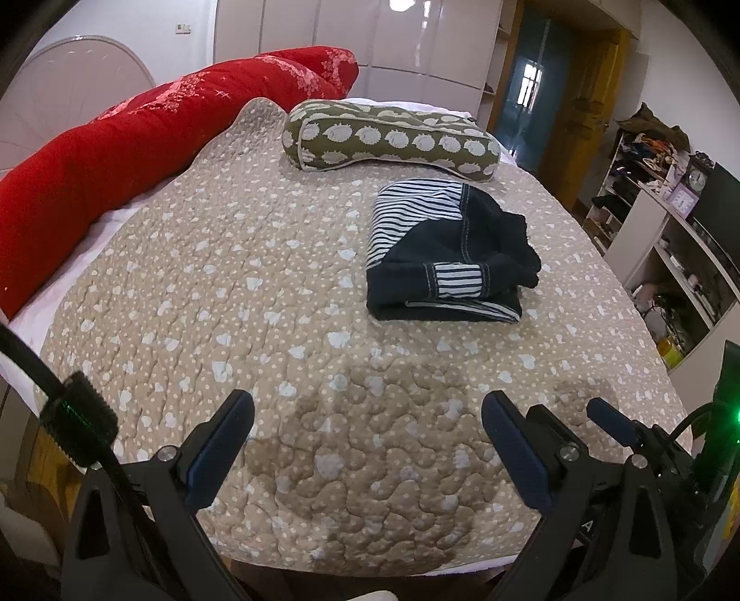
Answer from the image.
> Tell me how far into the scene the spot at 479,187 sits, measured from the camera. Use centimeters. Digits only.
48
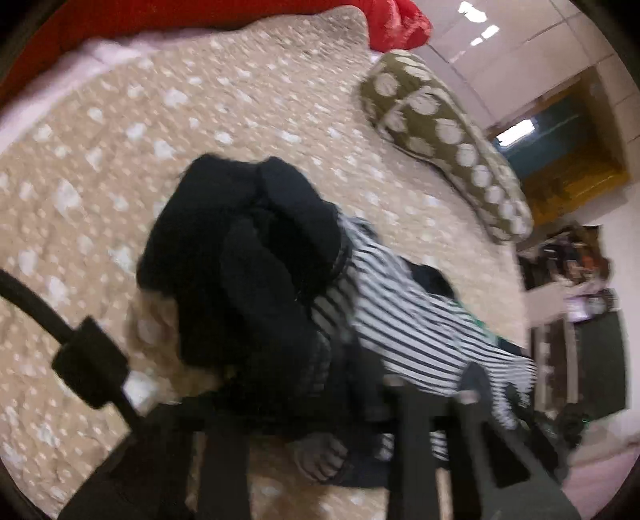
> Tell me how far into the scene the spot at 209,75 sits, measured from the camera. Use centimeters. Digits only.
14
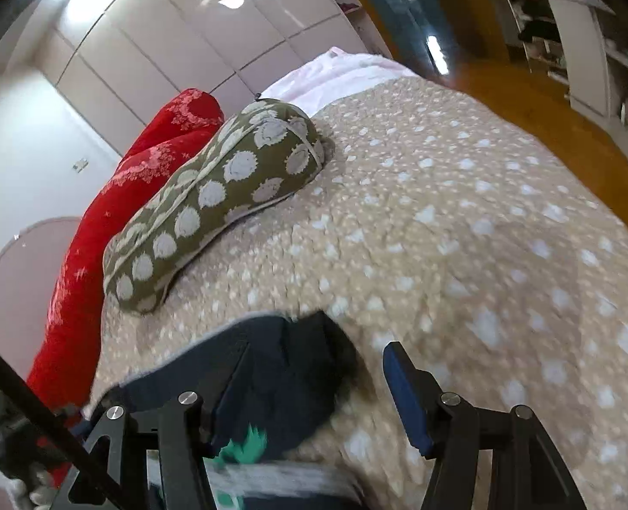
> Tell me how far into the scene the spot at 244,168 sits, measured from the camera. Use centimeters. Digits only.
27
